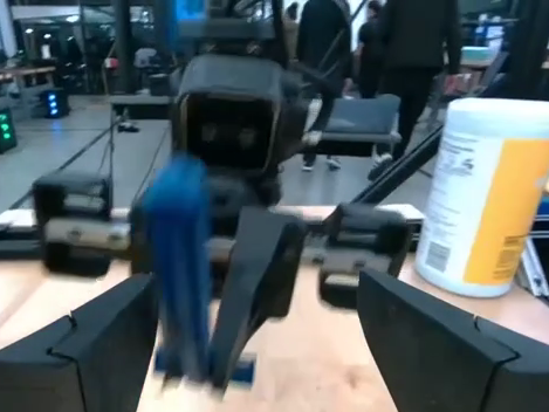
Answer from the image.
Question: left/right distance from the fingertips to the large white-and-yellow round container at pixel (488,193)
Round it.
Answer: Right 10 inches.

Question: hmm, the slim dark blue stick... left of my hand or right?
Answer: Left.

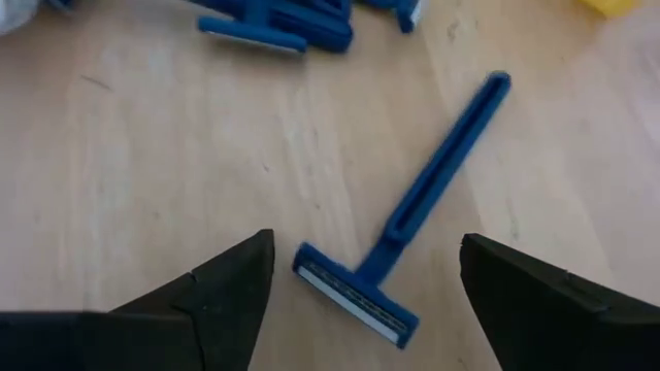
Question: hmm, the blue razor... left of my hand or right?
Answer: Right.

